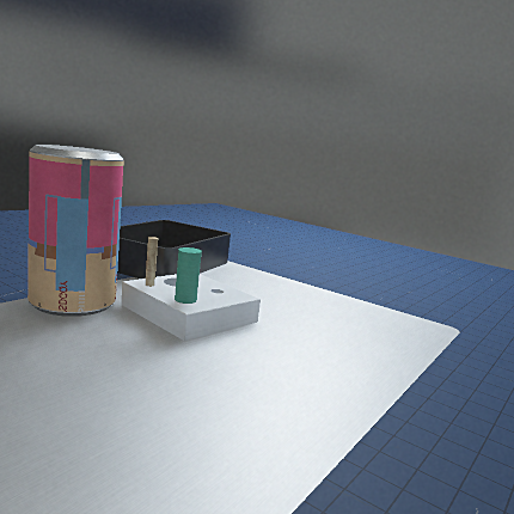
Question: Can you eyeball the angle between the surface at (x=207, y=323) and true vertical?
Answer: 0°

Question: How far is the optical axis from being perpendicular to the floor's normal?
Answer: 13°

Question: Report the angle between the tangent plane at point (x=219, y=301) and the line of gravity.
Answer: 88°

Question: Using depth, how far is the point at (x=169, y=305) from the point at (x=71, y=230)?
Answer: 3 inches

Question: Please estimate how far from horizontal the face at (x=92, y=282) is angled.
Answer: 90°

